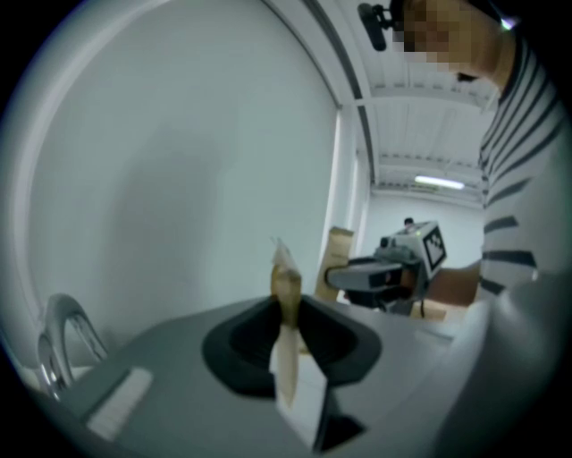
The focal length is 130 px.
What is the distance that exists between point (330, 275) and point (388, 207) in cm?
416.8

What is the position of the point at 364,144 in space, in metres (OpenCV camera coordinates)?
(1.199, -1.310, 1.709)

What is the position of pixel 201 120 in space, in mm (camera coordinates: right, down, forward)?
(-239, -307, 280)

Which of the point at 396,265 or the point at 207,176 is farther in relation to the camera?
the point at 207,176

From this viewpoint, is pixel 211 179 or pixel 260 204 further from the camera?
pixel 260 204

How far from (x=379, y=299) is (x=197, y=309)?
48.2 centimetres

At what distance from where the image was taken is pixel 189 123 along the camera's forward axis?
0.259m

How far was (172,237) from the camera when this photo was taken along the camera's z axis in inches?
11.15

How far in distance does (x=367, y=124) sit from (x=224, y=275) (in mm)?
2456

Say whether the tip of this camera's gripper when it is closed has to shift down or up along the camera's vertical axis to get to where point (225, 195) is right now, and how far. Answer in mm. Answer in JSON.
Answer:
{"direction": "up", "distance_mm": 159}

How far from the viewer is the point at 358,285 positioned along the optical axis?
0.153m

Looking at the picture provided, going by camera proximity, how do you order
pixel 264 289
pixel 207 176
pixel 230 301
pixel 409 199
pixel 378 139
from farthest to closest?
pixel 409 199 → pixel 378 139 → pixel 264 289 → pixel 230 301 → pixel 207 176

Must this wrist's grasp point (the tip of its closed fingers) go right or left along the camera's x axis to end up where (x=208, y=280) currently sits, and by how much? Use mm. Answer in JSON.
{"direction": "left", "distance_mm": 253}

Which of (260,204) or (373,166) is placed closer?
(260,204)

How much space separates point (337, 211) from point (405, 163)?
2.344 m

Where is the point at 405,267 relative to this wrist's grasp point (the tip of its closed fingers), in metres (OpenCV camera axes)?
(0.160, 0.001, 0.040)

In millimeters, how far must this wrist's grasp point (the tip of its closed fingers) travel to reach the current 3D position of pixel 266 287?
563

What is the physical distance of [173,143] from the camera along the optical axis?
9.57 inches

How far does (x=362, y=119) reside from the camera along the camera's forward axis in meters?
1.458

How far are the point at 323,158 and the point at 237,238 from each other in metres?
0.930

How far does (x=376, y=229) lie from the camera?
3.333 meters

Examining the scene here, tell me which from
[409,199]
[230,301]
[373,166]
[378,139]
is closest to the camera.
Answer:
[230,301]

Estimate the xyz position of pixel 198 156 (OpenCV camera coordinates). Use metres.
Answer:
(-0.239, -0.198, 0.305)

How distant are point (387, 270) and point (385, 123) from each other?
2457mm

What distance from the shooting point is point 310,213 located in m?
0.899

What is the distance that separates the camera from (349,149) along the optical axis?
110.7 centimetres

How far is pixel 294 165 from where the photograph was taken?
0.673 meters
